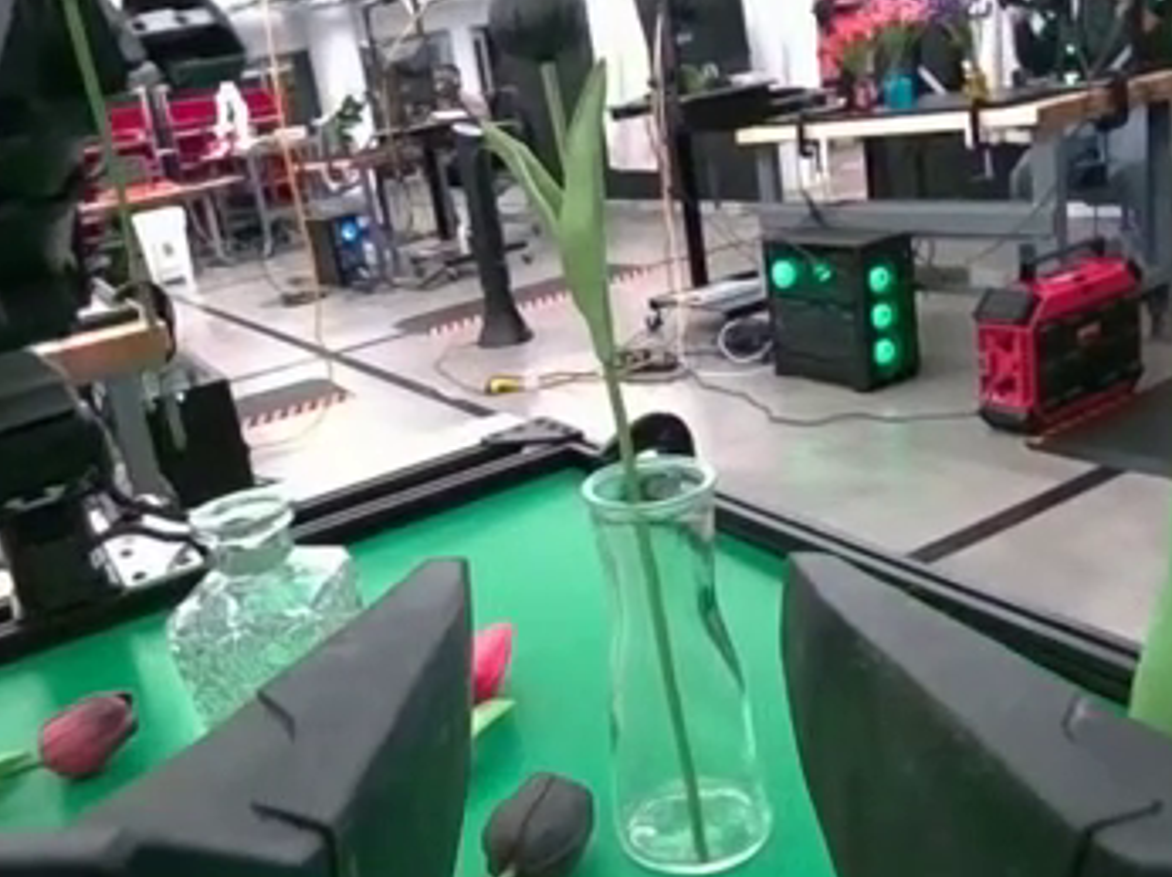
Prompt: How far should the jaws open to grab the near-black artificial tulip @ <536, 834>, in mm?
Response: 32

Prompt: How far does the stem @ <658, 614> lie from the point of view of this shot, in mm?
Response: 374

Prompt: Compute the depth of the pink-red tulip @ <86, 736> in camera coordinates. Answer in mm.
Response: 513

